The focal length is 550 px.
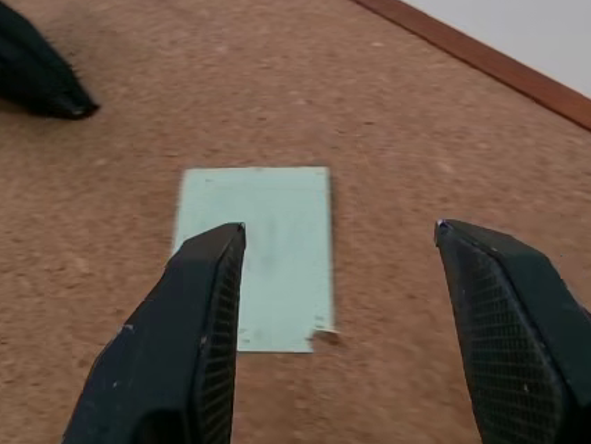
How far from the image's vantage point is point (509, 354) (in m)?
0.073

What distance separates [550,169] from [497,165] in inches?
0.79

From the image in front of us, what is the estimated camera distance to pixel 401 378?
0.505 ft

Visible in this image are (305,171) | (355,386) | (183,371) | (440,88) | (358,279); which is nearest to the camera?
(183,371)

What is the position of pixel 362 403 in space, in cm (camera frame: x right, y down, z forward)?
(1.8, 4.8, 14.9)

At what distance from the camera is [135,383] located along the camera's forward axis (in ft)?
0.205

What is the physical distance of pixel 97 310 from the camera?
16.4 centimetres

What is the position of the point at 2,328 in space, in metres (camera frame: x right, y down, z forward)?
(-0.086, 0.031, 0.160)

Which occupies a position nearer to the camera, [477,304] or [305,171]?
[477,304]

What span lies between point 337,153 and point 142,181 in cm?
7.4

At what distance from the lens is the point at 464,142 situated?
0.708 ft

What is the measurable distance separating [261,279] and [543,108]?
146 mm

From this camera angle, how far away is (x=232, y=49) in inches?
9.97

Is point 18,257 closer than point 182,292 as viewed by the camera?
No

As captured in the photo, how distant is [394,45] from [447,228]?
176mm

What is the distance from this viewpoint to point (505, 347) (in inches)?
2.93

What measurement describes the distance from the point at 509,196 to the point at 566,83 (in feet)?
0.305

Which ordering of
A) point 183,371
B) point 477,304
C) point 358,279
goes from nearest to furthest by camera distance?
point 183,371 < point 477,304 < point 358,279

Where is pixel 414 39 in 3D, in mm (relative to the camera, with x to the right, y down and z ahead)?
(58, -89, 262)

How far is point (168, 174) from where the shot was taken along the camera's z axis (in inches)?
7.89

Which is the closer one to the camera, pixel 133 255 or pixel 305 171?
pixel 133 255

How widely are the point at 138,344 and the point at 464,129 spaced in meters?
0.185

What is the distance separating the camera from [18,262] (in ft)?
0.571
